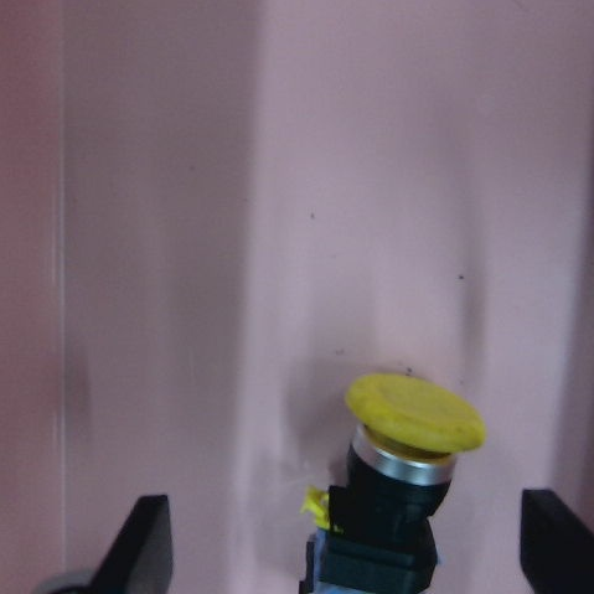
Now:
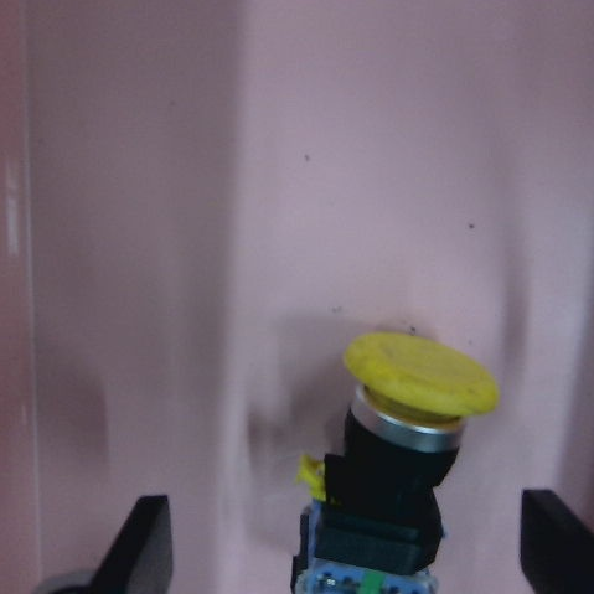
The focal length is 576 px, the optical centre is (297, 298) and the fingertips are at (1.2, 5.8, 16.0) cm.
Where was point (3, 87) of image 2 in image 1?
[41, 154]
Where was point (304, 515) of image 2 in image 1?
[310, 542]
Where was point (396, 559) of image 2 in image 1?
[394, 584]
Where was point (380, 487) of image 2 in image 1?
[378, 517]
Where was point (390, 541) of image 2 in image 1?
[389, 567]
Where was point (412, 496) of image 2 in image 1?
[408, 525]
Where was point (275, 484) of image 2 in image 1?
[284, 512]
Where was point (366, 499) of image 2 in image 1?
[366, 527]
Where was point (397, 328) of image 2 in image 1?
[394, 369]
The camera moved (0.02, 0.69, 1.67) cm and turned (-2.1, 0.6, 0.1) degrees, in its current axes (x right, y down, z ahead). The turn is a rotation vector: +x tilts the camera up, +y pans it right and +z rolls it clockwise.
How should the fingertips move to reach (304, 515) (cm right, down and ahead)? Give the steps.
Match in image 1: (310, 542)
Lens distortion: small
Without the rotation = (310, 542) rotated by (2.1, -0.6, -0.1) degrees = (304, 517)
Parallax in y = 517 - 515 = 2 px, too small to triangulate
Depth ≈ 16.7 cm
Right of the camera = (x - centre x) × depth / focal length = (304 - 297) × 16.7 / 576 = 0.2 cm
Down from the camera = (y - centre y) × depth / focal length = (515 - 298) × 16.7 / 576 = 6.3 cm
Offset = (right, down, depth) - fingertips = (0.2, 6.3, 16.7) - (1.2, 5.8, 16.0) = (-1.0, 0.5, 0.7) cm
Is that point where the fingertips would close? maybe
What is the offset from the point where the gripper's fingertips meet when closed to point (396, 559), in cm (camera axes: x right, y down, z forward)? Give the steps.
Match in image 1: (394, 584)
Lens distortion: small
Without the rotation = (394, 584) rotated by (2.1, -0.6, -0.1) degrees = (387, 558)
Parallax in x = 387 - 396 = -9 px, too small to triangulate
Depth ≈ 14.2 cm
Right of the camera = (x - centre x) × depth / focal length = (396 - 297) × 14.2 / 576 = 2.4 cm
Down from the camera = (y - centre y) × depth / focal length = (559 - 298) × 14.2 / 576 = 6.4 cm
Offset = (right, down, depth) - fingertips = (2.4, 6.4, 14.2) - (1.2, 5.8, 16.0) = (1.2, 0.6, -1.8) cm
Is that point where the fingertips would close? yes
